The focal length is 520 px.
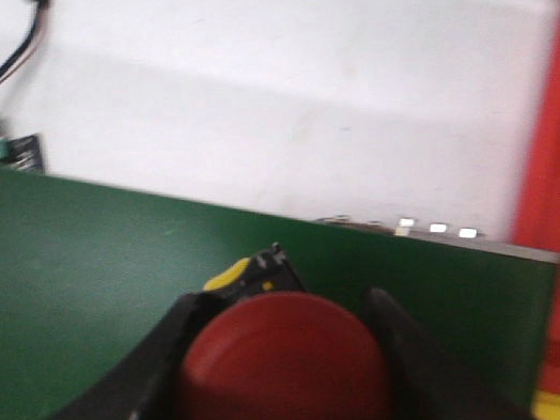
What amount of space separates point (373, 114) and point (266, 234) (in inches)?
4.65

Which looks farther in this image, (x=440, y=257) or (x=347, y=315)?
(x=440, y=257)

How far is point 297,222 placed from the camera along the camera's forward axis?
23.2cm

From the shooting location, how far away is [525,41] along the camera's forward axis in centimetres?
31.2

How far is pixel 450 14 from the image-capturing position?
0.31 metres

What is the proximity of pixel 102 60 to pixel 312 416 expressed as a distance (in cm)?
27.5

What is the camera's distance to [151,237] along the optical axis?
0.23m

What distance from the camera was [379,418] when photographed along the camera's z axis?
0.09 meters

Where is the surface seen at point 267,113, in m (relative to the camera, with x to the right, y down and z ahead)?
(-0.007, -0.056, 0.306)

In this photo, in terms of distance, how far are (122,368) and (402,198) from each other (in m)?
0.24

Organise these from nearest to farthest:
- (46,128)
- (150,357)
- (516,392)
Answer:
1. (150,357)
2. (516,392)
3. (46,128)

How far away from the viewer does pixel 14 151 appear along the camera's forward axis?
293 millimetres

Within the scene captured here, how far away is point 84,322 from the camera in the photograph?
0.750ft

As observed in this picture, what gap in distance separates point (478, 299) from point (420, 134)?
0.11 m

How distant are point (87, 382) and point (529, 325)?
0.19 meters

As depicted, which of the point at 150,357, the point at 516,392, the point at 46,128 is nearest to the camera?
the point at 150,357

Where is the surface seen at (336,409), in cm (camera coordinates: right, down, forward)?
(0.9, 3.0, 8.2)

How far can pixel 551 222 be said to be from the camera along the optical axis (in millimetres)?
304

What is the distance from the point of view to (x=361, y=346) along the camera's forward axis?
0.09 meters

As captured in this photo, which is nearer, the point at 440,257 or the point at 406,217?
the point at 440,257

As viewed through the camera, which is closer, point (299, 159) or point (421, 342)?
point (421, 342)

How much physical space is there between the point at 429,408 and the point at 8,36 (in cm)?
31.6

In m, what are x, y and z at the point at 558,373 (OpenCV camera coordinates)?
(0.140, 0.082, 0.271)
